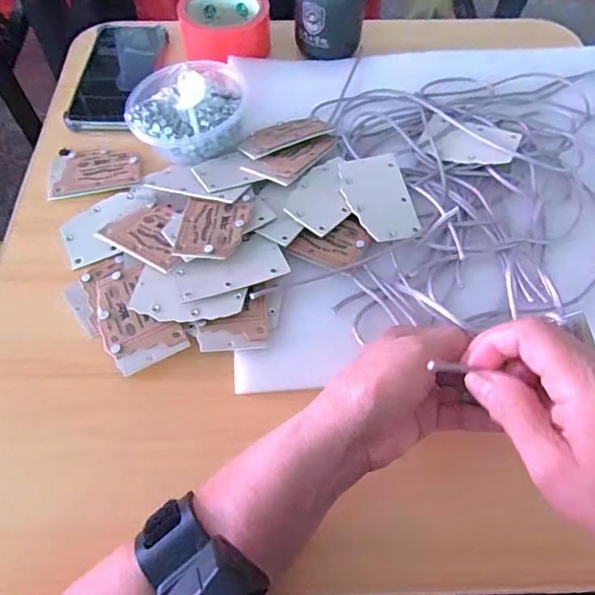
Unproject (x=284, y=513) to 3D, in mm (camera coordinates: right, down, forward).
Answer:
(-7, 113, 251)

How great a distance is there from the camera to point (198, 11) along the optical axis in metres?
0.550

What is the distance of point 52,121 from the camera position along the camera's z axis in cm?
48.8

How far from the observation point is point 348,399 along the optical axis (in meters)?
0.261

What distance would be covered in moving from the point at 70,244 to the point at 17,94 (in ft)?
2.150

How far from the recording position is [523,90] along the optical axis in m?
0.496

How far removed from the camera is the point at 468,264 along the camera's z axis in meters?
0.389

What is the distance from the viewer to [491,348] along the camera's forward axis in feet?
0.824

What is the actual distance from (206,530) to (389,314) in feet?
0.652

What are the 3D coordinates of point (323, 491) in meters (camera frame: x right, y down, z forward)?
(0.014, 0.105, 0.259)

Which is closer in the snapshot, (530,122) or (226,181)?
(226,181)

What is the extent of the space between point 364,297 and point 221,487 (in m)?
0.180

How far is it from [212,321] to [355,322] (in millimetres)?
108

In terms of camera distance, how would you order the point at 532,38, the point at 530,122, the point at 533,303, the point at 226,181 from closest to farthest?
the point at 533,303
the point at 226,181
the point at 530,122
the point at 532,38

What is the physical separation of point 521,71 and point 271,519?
50.3 cm

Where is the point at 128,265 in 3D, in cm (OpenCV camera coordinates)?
(-13.7, -2.6, 38.8)

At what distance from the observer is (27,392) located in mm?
345

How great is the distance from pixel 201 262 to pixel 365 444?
0.190 m

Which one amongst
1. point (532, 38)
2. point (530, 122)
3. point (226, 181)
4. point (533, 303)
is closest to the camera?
point (533, 303)

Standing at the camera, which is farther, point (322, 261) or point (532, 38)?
point (532, 38)

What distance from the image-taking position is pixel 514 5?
0.751 meters

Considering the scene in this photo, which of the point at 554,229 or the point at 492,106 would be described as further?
the point at 492,106

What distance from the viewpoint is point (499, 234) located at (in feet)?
1.330
